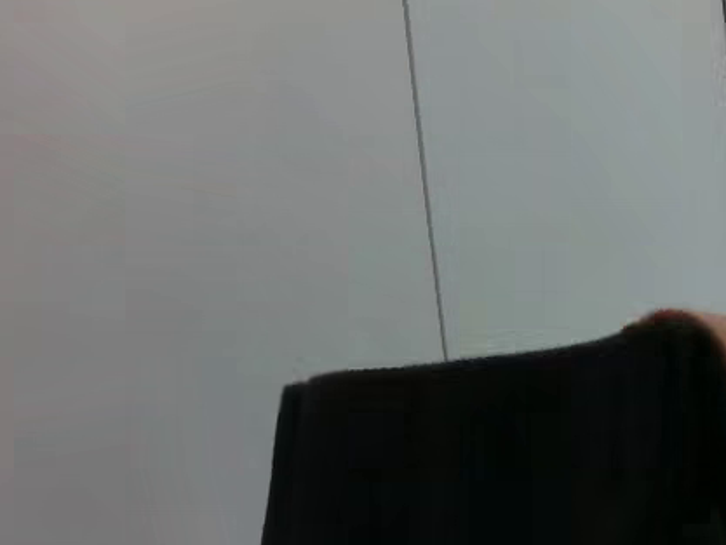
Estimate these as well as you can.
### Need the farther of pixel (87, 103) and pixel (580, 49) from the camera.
pixel (580, 49)

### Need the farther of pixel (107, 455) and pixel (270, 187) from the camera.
pixel (270, 187)

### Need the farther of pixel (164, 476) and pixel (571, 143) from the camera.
pixel (571, 143)

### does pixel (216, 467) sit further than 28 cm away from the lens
Yep.

